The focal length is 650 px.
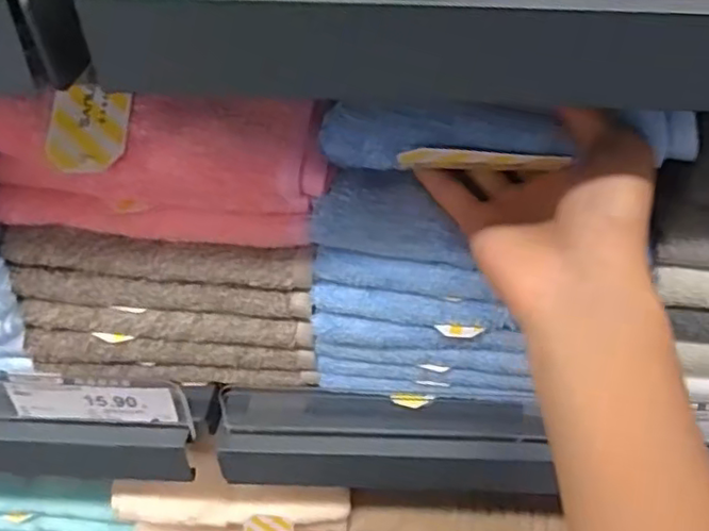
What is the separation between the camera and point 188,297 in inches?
15.89

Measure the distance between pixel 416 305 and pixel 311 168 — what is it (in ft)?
0.329

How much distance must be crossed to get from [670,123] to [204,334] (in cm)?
29.0

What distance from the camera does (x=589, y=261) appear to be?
0.892 ft

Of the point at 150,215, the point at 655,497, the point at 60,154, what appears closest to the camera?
the point at 655,497

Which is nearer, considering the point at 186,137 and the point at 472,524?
the point at 186,137

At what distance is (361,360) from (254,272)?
87mm

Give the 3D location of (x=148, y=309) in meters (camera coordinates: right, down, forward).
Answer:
(-0.124, 0.027, 0.410)

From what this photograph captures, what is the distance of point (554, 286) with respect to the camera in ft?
0.920

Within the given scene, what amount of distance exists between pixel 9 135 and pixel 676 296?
36.9 centimetres

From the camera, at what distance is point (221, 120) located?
36.0 cm

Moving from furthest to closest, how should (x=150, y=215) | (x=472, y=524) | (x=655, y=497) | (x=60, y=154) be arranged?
(x=472, y=524) > (x=150, y=215) > (x=60, y=154) > (x=655, y=497)

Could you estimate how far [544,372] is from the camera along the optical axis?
0.923ft

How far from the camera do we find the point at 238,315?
1.339ft

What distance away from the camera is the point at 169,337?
0.419 meters

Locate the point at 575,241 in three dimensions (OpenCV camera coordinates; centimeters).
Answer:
(9.6, -1.0, 27.8)

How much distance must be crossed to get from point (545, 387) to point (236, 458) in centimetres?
22.3

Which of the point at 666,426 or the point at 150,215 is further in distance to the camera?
the point at 150,215

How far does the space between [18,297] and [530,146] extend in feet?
1.035

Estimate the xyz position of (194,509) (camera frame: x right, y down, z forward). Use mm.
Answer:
(-121, 187, 506)

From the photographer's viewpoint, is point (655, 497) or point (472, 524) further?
point (472, 524)

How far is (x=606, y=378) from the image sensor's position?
0.263m

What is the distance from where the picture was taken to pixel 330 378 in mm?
431
